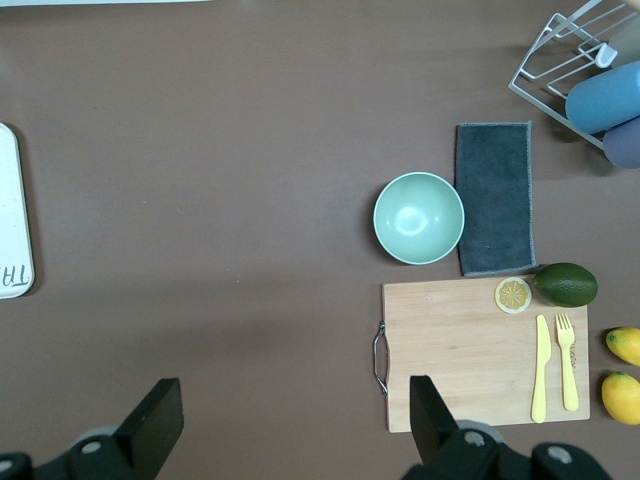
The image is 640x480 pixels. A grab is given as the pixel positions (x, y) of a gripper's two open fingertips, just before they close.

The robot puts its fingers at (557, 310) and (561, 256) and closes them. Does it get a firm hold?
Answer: Yes

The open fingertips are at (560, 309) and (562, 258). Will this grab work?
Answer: Yes

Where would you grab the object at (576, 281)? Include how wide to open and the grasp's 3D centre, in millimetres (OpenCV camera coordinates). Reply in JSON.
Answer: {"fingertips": [[553, 311], [565, 255]], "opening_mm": 87, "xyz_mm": [358, 63, 579]}

